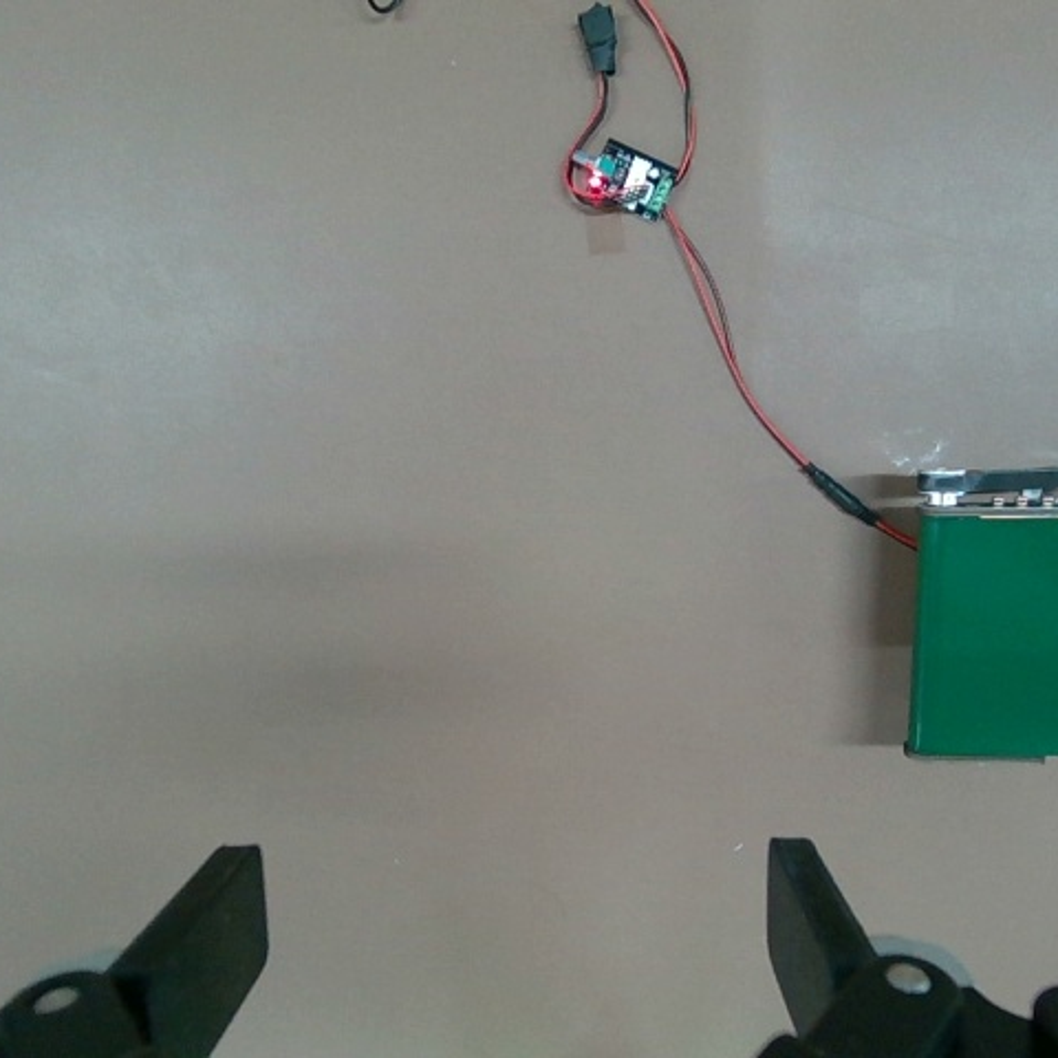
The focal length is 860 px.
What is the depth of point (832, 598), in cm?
58.1
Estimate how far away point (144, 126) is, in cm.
55.3
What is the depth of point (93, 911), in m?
0.65
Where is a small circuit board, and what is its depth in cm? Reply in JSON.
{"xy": [629, 177], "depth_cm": 53.2}
